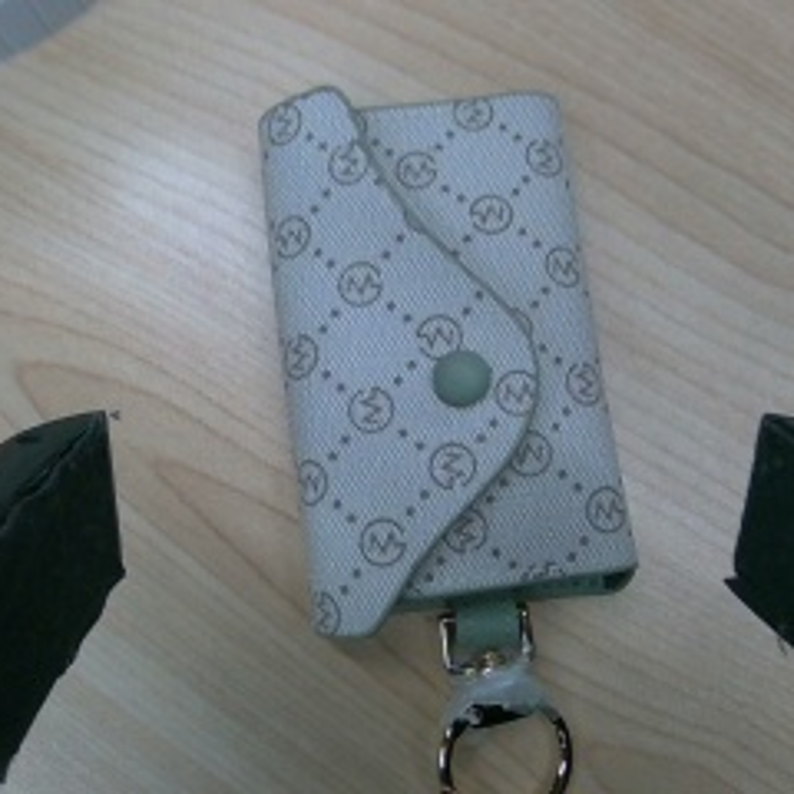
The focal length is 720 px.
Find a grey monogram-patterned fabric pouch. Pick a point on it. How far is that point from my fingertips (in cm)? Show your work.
Where the fingertips would meet: pixel (419, 438), depth ≈ 11.2 cm
Grey monogram-patterned fabric pouch: pixel (464, 504), depth ≈ 13.0 cm
Forward = object depth - fingertip depth = 13.0 - 11.2 = 1.8 cm
Right of the fingertips ≈ 1.0 cm
Down from the fingertips ≈ 1.3 cm
Distance = sqrt(forward^2 + right^2 + down^2) = sqrt(1.8^2 + 1.0^2 + 1.3^2) = 2.4 cm
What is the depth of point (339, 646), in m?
0.15
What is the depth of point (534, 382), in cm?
13.4
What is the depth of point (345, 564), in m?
0.13
